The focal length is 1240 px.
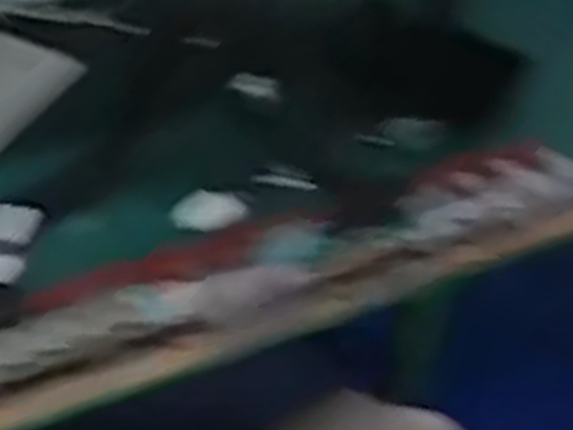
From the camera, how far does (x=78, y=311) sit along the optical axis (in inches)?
19.99

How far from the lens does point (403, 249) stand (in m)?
0.570

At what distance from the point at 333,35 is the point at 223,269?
0.204 m

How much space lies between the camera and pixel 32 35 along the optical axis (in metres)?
0.681

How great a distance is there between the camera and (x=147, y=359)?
20.51 inches

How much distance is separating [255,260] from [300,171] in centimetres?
5.4

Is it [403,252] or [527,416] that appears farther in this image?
[527,416]

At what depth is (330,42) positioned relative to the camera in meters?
0.690

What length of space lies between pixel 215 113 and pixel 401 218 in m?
0.099

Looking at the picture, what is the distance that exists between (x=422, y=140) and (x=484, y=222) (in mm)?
86

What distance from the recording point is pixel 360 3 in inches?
26.44

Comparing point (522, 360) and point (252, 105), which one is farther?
point (522, 360)

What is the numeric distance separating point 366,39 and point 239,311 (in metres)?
0.212

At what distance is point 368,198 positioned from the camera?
57.5 centimetres

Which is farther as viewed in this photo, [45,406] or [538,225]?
[538,225]

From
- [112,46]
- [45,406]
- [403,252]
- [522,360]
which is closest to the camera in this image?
[45,406]

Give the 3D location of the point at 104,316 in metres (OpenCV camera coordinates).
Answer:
(-0.075, 0.042, 0.512)

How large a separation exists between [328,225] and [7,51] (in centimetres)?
22.1

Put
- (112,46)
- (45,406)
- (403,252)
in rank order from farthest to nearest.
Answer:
(112,46), (403,252), (45,406)

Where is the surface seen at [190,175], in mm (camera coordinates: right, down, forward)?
(-46, -19, 598)

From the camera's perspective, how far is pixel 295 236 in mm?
555

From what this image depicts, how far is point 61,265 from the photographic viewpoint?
57.3 centimetres

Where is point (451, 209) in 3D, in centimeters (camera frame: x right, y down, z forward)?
(7.7, -0.3, 57.8)
